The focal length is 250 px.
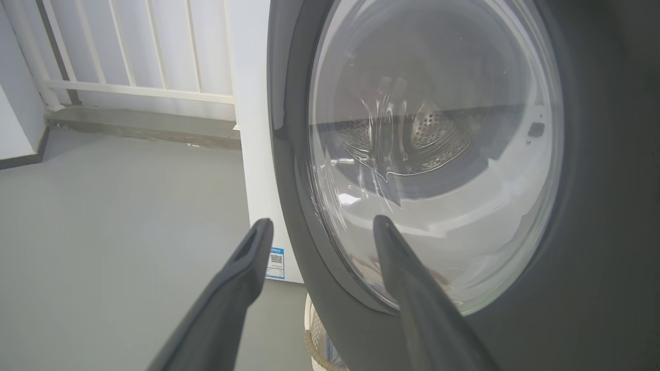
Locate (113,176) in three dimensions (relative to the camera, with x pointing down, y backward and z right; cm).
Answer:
(-1.3, -96.2, -81.9)

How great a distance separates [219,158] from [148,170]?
0.274 m

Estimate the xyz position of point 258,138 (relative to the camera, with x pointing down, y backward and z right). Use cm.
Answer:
(-7.1, -44.4, -12.0)

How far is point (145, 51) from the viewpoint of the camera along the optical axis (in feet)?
3.483

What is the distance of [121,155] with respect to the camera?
110.6 cm

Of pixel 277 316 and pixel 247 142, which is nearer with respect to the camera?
pixel 247 142

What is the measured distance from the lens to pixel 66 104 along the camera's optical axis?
4.009 feet

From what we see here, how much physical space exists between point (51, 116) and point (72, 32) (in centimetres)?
42.4

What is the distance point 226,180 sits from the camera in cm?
100.2

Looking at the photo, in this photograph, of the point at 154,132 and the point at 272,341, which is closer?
the point at 272,341

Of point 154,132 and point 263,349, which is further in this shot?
point 154,132

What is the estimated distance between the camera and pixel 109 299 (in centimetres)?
56.0

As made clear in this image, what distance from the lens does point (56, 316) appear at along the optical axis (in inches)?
20.30

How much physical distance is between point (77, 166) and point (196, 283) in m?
0.857

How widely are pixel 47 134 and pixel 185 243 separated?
1.113 metres

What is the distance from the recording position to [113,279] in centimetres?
60.2

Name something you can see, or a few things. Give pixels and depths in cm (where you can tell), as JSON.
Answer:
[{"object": "door", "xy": [593, 206]}, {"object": "white railing", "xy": [141, 90], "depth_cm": 115.6}]

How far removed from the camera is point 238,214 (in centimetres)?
83.9
